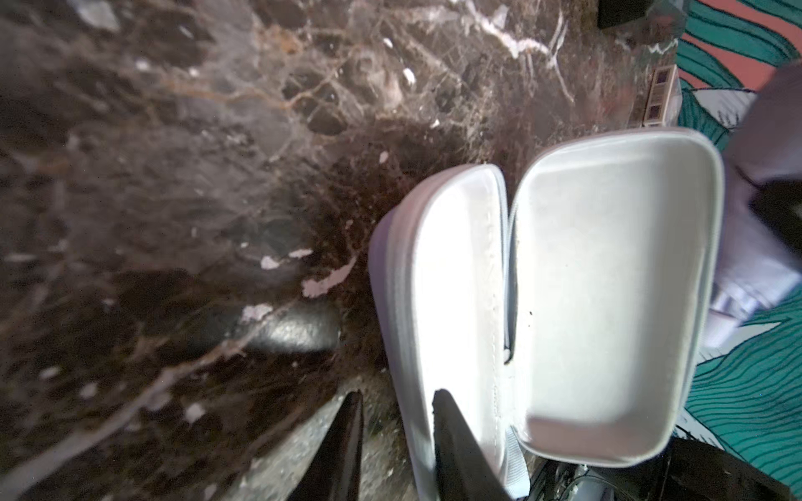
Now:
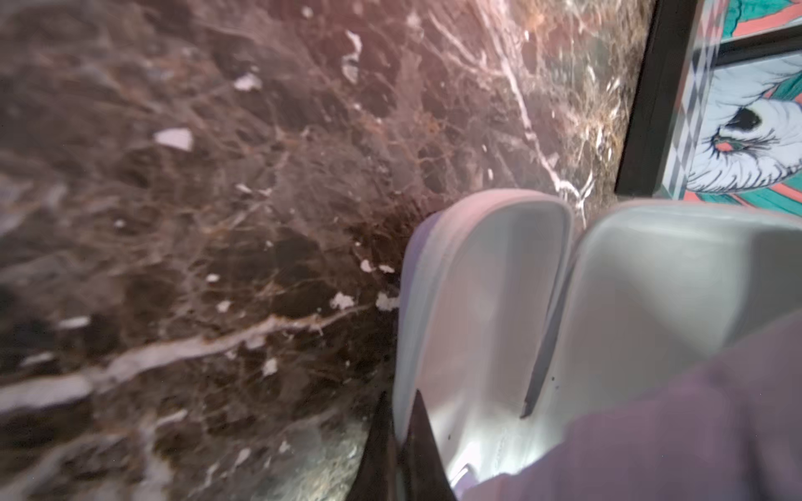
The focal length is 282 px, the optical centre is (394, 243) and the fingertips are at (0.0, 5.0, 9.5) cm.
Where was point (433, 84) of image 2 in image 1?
out of view
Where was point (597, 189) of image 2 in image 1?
[573, 31]
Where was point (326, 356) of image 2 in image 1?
[263, 371]
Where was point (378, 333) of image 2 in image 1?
[322, 320]
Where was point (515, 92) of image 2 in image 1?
out of view
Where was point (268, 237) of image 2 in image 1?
[103, 295]
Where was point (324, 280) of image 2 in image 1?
[217, 303]
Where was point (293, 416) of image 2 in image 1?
[251, 437]
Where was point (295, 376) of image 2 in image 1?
[234, 405]
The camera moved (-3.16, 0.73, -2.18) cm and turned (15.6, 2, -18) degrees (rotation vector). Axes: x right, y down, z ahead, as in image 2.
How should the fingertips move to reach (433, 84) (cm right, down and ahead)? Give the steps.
Same point in image 1: out of view, so can't triangulate
Estimated depth ≈ 10.4 cm
Right of the camera ≈ 1.5 cm
Down from the camera ≈ -5.5 cm
From the fingertips = (right, down, depth) - fingertips = (1.5, -5.5, 10.4) - (0.0, 5.0, 9.5) = (1.5, -10.5, 0.9) cm
Between the fingers? no
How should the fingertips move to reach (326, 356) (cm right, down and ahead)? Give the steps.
Same point in image 1: (263, 371)
Lens distortion: small
Corrected for the turn = (263, 371) rotated by (-15.6, -2, 18) degrees = (176, 420)
Shift in x = 176 - 326 = -150 px
Pixels from centre = 176 - 394 = -218 px
Depth = (focal length · move right - pixels from centre · move ahead) / shift = (282 · (-3.16) - (-218) · (-2.18)) / (-150) = (-891.12 - 475.24) / (-150) = -1366.36 / (-150) = 9.1 cm
Right of the camera ≈ -2.2 cm
Down from the camera ≈ 3.4 cm
From the fingertips = (right, down, depth) - fingertips = (-2.2, 3.4, 9.1) - (0.0, 5.0, 9.5) = (-2.2, -1.6, -0.4) cm
Between the fingers? maybe
